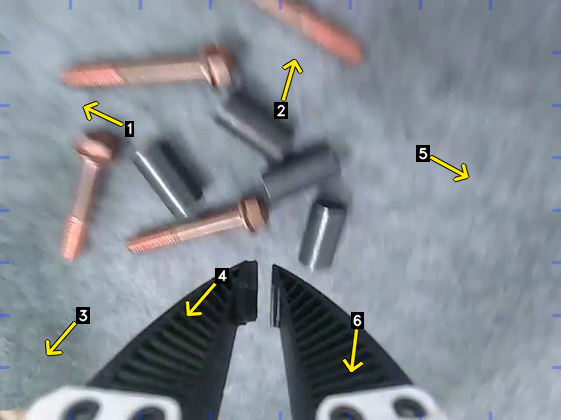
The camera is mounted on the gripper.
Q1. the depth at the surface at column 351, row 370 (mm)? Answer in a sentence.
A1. From the viewpoint of this photo, the surface at column 351, row 370 is 87 millimetres away.

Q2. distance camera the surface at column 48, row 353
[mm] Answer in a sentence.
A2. The distance between the lens and the surface at column 48, row 353 is 244 millimetres.

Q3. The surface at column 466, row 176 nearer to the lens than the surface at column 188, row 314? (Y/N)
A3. N.

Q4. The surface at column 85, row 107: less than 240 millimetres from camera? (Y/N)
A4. Y.

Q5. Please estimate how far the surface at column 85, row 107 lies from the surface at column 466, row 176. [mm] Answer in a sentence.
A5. The direct distance between the surface at column 85, row 107 and the surface at column 466, row 176 works out to 184 millimetres.

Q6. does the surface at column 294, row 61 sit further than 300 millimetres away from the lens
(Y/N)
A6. N.

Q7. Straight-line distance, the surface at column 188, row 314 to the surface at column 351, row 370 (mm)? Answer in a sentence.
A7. The 3D distance between the surface at column 188, row 314 and the surface at column 351, row 370 comes to 45 millimetres.

